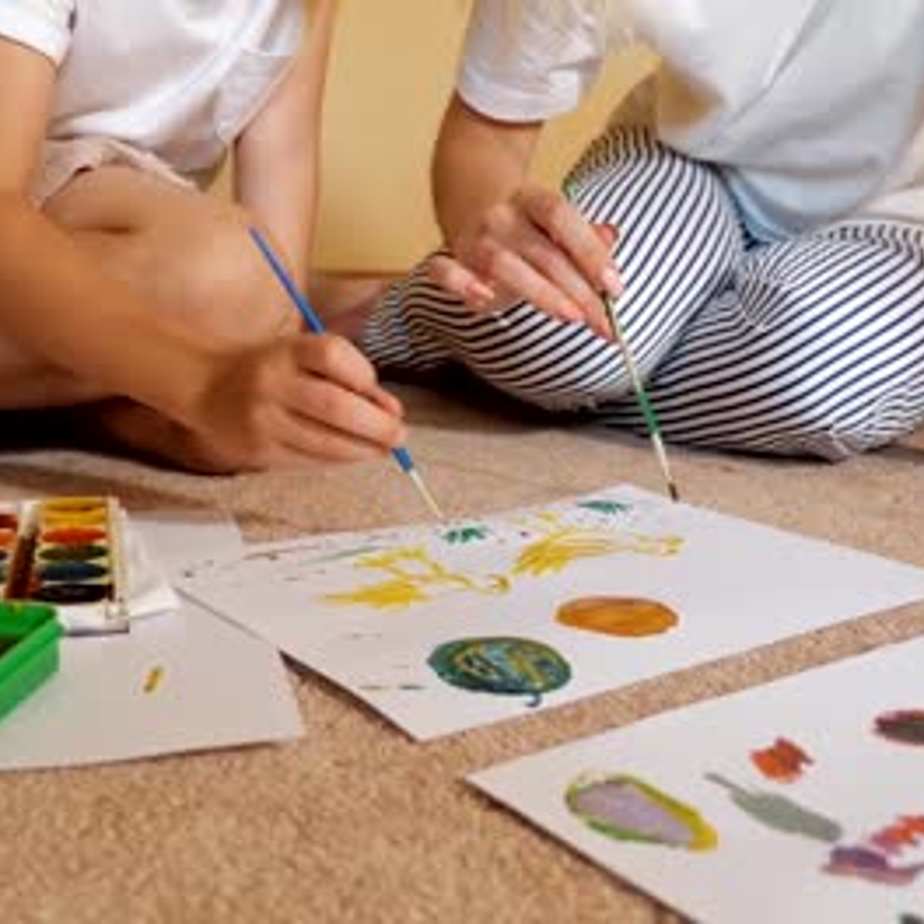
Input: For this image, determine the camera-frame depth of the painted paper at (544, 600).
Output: ~87.3 centimeters
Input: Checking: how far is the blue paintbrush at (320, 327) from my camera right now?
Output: ~98.7 centimeters
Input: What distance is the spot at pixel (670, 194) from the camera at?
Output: ~128.6 centimeters
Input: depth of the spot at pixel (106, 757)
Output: ~73.2 centimeters
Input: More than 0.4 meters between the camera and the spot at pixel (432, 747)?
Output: Yes
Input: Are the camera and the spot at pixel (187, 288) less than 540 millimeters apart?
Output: No
